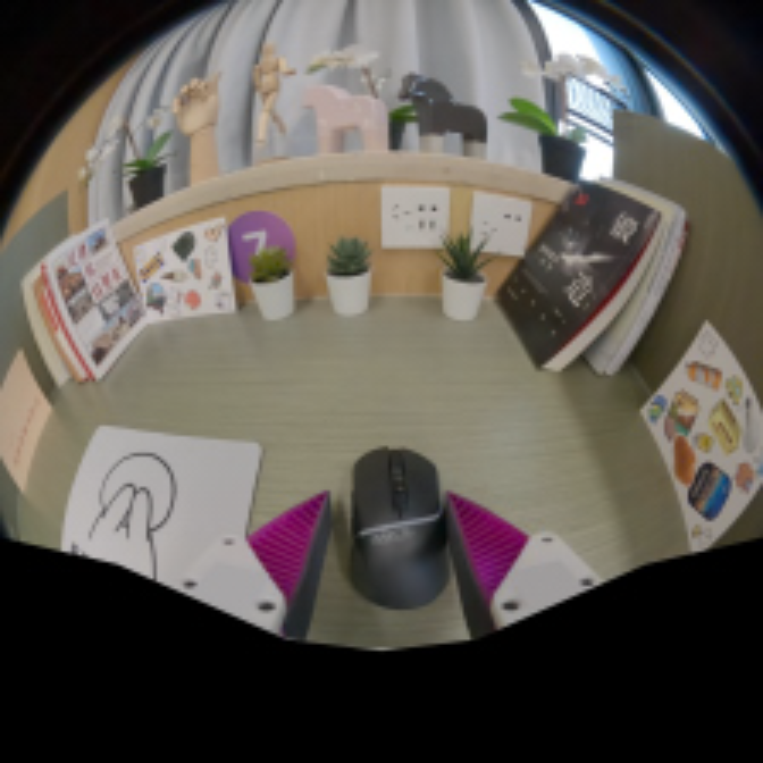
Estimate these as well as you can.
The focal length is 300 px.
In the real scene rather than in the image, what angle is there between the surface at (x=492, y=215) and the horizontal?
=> 86°
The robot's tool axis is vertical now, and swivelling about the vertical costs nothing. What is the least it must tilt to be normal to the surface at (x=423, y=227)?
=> 87°
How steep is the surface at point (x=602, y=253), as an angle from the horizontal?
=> 64°
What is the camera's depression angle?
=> 43°
